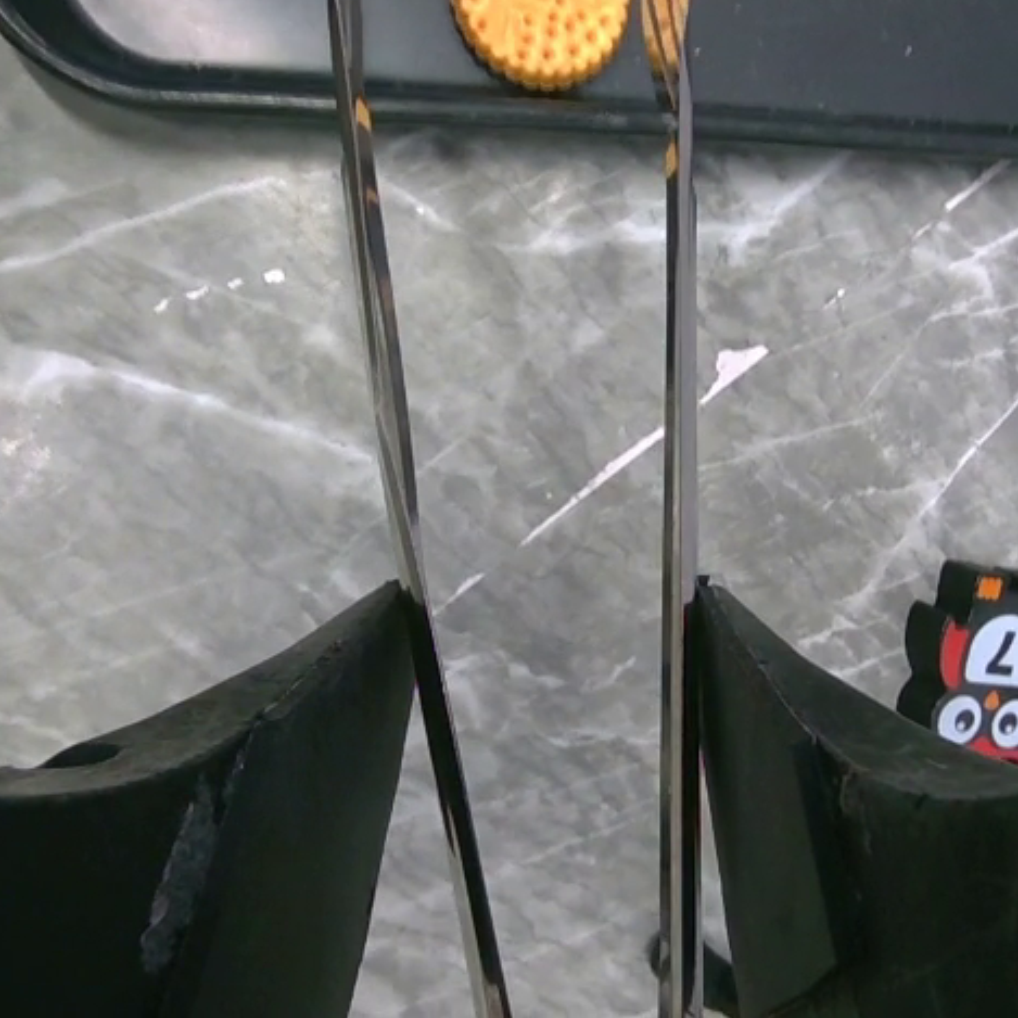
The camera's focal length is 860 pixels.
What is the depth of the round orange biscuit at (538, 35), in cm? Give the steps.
Real size ≈ 4.2 cm
Edge pixels: (463, 35), (621, 35)
Apparent size = 621 − 463 = 158 px
Depth = focal length × real size ÷ apparent size = 860 × 4.2 ÷ 158 = 22.9 cm
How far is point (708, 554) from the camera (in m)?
0.275
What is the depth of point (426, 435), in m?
0.244
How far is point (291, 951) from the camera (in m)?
0.087
